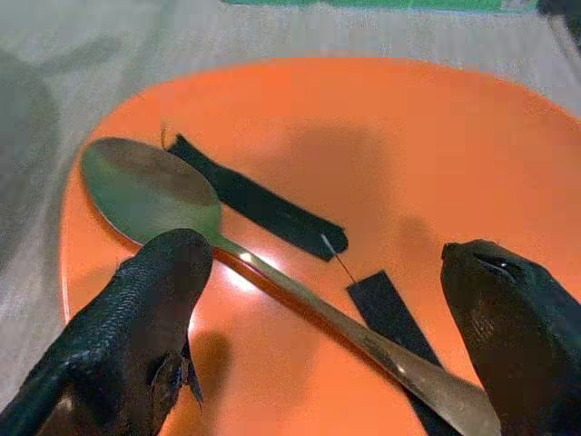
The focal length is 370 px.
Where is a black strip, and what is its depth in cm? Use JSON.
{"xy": [275, 213], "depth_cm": 16.1}
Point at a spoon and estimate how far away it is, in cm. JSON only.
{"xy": [146, 191], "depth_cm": 15.1}
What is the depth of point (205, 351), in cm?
13.1
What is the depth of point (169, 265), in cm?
7.7
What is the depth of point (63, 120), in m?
0.192
